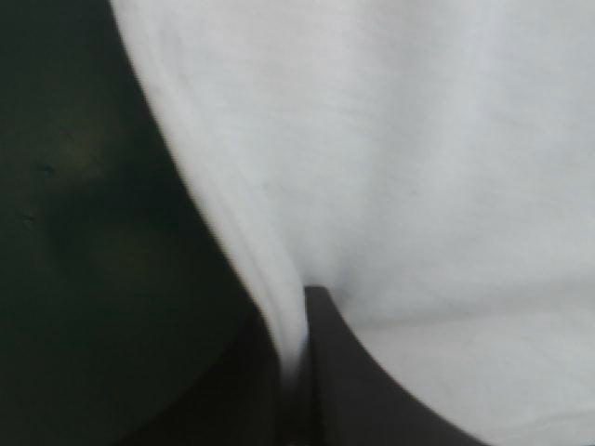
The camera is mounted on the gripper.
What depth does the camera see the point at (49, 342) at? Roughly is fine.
Roughly 12 centimetres from the viewpoint.
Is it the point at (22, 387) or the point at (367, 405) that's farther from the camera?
Looks like the point at (22, 387).
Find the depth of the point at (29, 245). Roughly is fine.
I'd estimate 11 centimetres.
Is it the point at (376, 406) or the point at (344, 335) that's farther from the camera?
The point at (344, 335).
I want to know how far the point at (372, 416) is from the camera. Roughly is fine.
It's about 7 centimetres away.
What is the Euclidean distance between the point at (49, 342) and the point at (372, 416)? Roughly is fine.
Around 9 centimetres, point to point.
